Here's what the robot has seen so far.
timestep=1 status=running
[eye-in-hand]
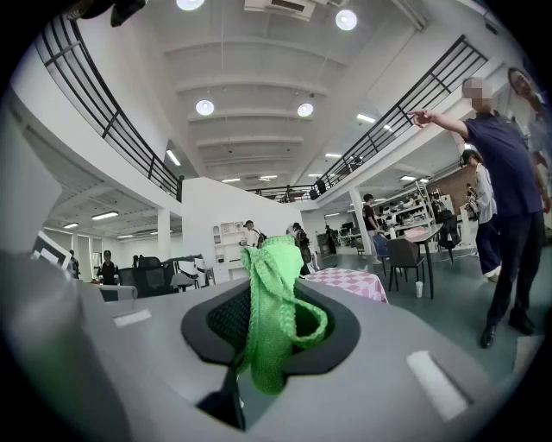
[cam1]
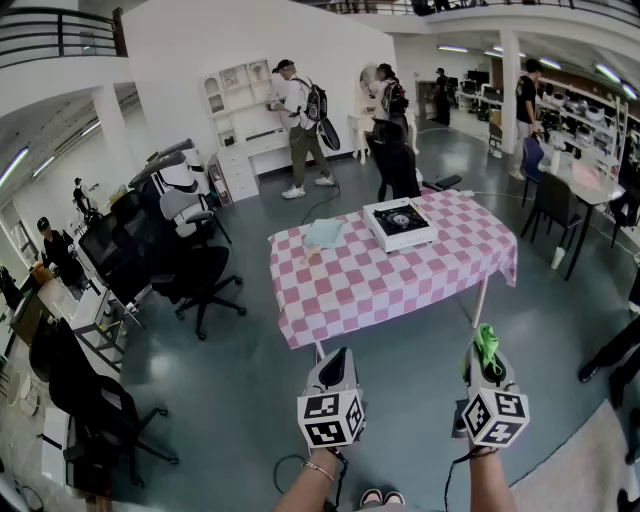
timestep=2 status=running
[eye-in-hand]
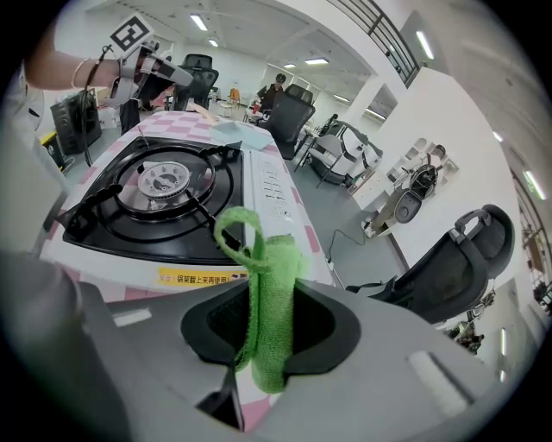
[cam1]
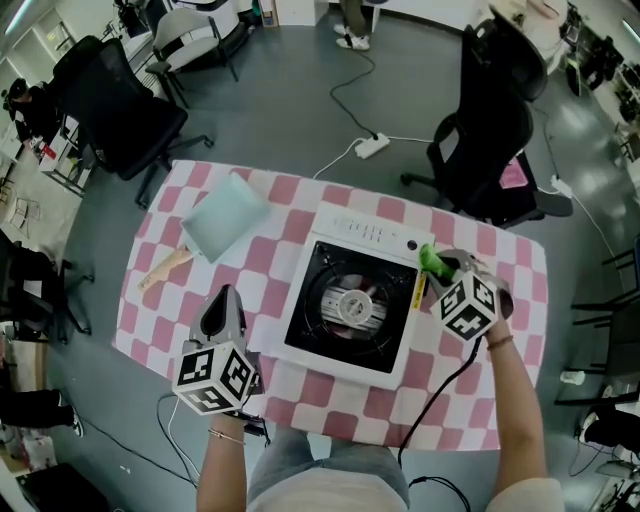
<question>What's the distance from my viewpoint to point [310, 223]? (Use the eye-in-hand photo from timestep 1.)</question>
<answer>690cm</answer>
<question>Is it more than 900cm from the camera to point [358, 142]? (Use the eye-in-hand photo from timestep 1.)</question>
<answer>no</answer>
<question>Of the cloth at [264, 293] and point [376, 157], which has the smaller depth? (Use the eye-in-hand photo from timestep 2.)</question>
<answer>the cloth at [264, 293]</answer>
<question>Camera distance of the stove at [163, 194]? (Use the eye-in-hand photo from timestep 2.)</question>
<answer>12cm</answer>
